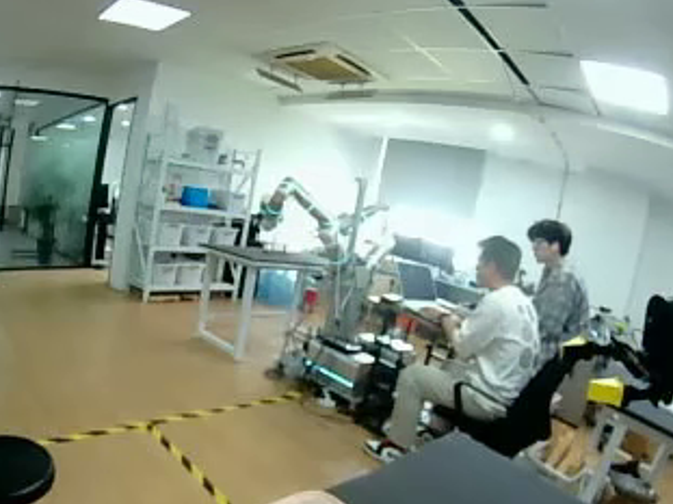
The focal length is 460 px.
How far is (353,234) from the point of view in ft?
10.368

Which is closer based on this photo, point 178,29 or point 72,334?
point 72,334

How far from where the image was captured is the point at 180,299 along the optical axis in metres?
4.313

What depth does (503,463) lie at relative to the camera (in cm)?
76.8

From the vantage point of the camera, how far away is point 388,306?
7.767 feet

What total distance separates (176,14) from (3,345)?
2.565 m

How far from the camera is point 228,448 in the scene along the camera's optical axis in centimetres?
188.7

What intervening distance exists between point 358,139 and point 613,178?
2.904m

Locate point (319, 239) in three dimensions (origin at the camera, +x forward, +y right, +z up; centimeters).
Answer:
(286.4, -10.5, 8.1)

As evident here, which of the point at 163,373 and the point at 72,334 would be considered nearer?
the point at 163,373

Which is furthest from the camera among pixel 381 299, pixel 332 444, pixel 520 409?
pixel 381 299

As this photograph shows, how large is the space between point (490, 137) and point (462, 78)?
1.049 metres

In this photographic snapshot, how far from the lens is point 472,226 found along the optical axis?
4.997m

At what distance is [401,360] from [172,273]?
8.561ft

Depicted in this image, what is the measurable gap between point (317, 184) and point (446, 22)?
290.3cm

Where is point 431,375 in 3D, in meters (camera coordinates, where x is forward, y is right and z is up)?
(2.056, 0.454, -0.552)

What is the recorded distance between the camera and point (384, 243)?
3388 millimetres

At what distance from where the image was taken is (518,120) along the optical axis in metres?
3.507

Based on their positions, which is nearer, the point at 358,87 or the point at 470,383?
the point at 470,383

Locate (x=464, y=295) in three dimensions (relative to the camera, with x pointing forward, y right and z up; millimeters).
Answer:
(4606, 1318, -392)

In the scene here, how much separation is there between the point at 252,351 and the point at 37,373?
1556 mm

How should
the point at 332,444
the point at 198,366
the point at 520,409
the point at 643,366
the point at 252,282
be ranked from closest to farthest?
the point at 643,366 < the point at 520,409 < the point at 332,444 < the point at 198,366 < the point at 252,282

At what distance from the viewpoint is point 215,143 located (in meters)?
4.208
